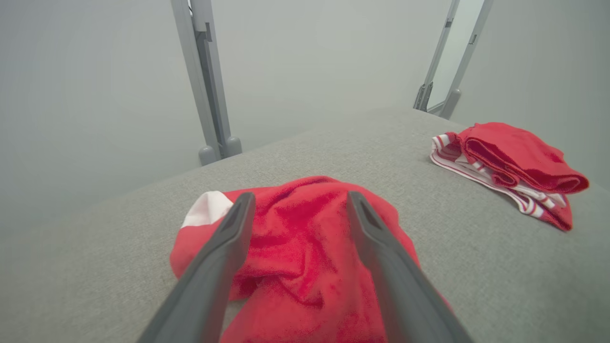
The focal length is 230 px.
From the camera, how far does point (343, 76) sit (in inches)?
29.45

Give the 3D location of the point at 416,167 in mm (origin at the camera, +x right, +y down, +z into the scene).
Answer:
(148, -20, 311)

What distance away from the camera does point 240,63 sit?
0.527m

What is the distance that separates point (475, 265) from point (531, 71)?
96.4 cm

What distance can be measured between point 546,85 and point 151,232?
3.783ft

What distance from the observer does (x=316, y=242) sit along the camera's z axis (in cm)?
11.4

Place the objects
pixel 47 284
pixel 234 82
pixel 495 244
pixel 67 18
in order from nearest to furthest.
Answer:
pixel 47 284
pixel 495 244
pixel 67 18
pixel 234 82

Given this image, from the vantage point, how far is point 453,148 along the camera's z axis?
30.8cm

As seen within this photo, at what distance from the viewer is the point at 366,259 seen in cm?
8.2

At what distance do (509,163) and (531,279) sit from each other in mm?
139

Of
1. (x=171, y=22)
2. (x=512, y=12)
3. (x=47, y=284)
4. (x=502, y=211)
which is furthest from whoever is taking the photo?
(x=512, y=12)

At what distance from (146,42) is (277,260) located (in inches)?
19.11

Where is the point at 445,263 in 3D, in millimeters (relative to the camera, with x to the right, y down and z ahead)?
(121, 69, 199)

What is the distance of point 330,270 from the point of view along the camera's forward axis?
0.109 m

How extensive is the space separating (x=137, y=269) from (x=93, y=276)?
3.5 centimetres

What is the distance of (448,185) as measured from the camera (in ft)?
0.930

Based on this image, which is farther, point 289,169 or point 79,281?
point 289,169

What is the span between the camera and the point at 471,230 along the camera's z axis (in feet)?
0.752

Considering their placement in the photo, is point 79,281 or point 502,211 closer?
point 79,281

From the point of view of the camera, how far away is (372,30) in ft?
2.353

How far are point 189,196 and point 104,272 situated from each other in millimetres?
102

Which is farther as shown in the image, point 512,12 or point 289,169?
point 512,12

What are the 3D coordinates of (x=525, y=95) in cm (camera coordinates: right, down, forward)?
(78.5, -31.4, 79.9)
